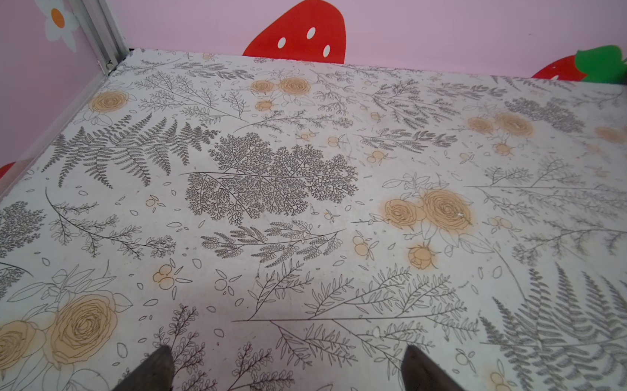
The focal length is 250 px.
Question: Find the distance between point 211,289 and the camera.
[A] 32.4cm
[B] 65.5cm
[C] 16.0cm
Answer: [C]

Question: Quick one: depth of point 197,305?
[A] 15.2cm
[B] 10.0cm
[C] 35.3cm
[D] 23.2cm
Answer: [A]

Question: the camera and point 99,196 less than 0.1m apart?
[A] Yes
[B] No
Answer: [B]

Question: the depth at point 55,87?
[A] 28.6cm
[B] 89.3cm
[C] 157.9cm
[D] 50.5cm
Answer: [A]

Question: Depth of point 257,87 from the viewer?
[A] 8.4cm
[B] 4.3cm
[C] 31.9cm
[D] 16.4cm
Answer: [C]

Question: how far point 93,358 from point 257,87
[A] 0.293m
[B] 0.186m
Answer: [A]

